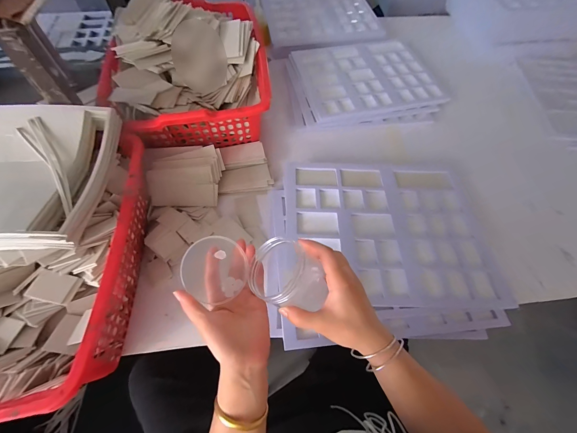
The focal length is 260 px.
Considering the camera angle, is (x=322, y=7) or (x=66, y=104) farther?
(x=322, y=7)

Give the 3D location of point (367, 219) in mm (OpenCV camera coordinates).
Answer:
(175, 7, 578)

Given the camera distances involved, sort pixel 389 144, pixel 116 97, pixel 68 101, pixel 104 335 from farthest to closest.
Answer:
pixel 389 144, pixel 116 97, pixel 68 101, pixel 104 335

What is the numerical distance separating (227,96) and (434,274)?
0.666 meters

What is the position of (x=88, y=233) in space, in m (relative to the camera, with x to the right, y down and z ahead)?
(-0.342, 0.029, 0.437)

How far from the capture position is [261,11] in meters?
0.906

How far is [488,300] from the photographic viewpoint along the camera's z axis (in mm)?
499

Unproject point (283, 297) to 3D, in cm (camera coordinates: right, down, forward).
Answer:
(-0.6, 10.1, 32.5)

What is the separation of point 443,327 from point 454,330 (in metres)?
0.022

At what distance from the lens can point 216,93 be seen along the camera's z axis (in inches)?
27.62

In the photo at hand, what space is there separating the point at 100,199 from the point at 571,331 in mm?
1773

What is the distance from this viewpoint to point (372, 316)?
311 mm

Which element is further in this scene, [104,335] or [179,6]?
[179,6]

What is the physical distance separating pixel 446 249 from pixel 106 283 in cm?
63.0

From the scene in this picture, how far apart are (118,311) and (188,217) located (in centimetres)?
22.1

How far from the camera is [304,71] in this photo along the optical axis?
85.8 cm

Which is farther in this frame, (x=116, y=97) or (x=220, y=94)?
(x=220, y=94)

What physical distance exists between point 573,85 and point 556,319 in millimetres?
972

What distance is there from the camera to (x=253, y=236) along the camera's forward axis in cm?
59.4

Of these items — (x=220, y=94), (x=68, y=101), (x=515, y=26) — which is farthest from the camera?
(x=515, y=26)

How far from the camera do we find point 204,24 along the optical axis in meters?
0.604

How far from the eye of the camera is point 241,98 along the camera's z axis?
0.720m

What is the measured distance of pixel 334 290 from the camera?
308 millimetres
